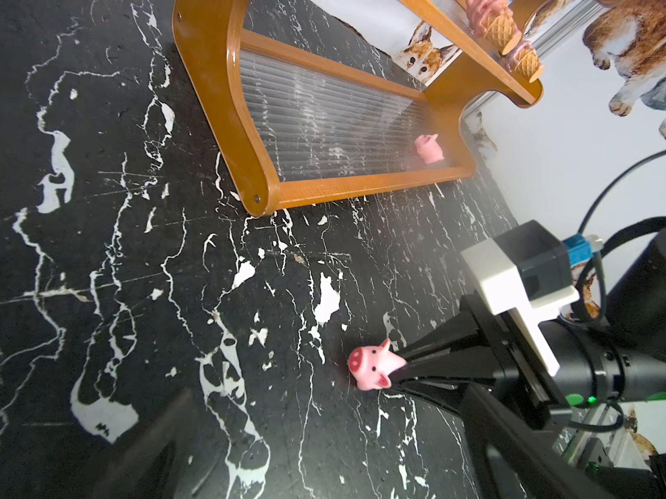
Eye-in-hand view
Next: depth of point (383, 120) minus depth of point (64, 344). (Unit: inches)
11.9
